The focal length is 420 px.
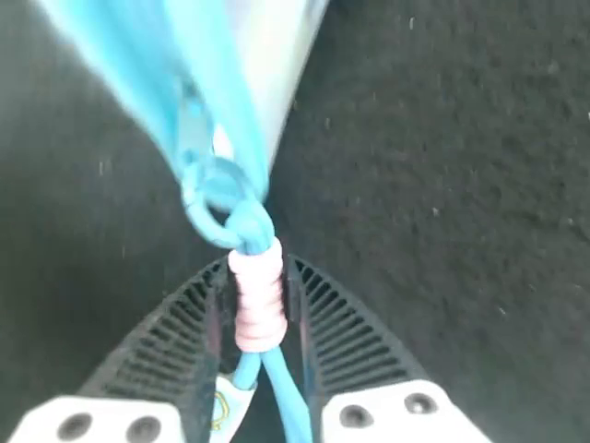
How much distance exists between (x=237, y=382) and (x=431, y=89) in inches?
5.19

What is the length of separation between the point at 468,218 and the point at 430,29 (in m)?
0.079

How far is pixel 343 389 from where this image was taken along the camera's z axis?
0.084m

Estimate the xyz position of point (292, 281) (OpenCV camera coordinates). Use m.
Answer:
(0.001, 0.018, 0.119)

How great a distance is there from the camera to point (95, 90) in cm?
15.4

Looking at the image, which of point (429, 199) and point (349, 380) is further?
point (429, 199)

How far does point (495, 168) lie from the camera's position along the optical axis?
0.167 m

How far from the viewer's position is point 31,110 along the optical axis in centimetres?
15.0

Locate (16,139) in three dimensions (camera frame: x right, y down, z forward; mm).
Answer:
(-97, -27, 148)

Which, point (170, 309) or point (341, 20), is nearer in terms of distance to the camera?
point (170, 309)

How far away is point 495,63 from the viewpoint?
0.568ft

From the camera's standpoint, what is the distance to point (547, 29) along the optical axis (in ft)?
0.582

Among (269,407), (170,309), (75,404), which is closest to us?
(75,404)

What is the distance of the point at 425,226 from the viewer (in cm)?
16.1

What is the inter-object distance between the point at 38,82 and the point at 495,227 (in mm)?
180

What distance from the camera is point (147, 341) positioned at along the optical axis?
9.3cm

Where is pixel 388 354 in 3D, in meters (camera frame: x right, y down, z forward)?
(0.021, 0.030, 0.091)

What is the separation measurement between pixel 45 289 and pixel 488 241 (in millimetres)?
162

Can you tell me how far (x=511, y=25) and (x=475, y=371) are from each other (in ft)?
0.463

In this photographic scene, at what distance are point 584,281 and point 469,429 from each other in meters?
0.123

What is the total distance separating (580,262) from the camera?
165mm

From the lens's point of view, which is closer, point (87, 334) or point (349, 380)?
point (349, 380)

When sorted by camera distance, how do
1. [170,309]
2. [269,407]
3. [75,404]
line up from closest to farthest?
[75,404] → [170,309] → [269,407]
